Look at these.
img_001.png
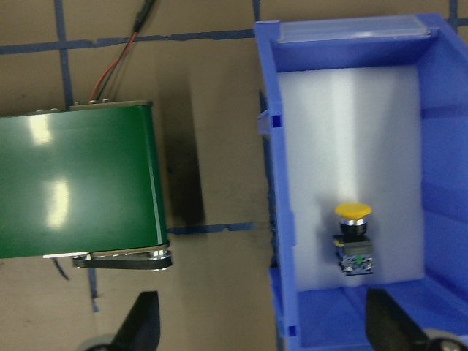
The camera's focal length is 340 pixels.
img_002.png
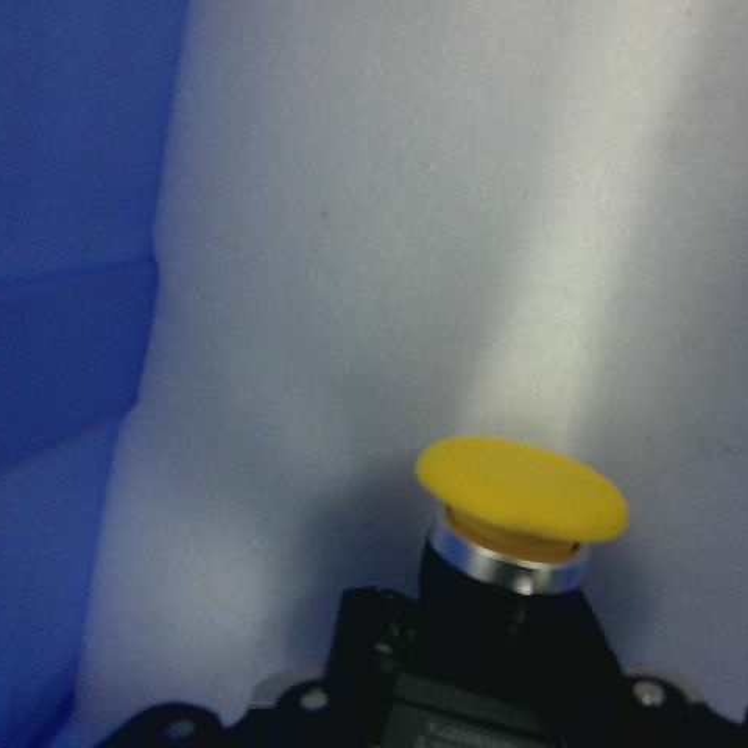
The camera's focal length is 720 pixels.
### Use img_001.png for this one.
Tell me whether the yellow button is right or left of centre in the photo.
right

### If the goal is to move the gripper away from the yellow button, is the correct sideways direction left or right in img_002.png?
left

